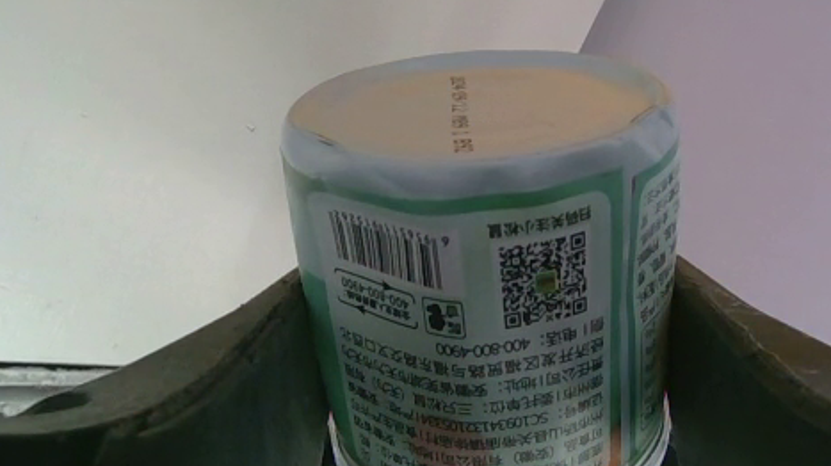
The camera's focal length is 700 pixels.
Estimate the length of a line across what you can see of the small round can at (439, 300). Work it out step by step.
True size ≈ 5.7 cm
Edges: (310, 300), (668, 300)
Size in the image = 668 − 310 = 358 px
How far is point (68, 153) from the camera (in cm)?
36.4
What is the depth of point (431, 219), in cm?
8.9
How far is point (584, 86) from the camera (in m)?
0.118
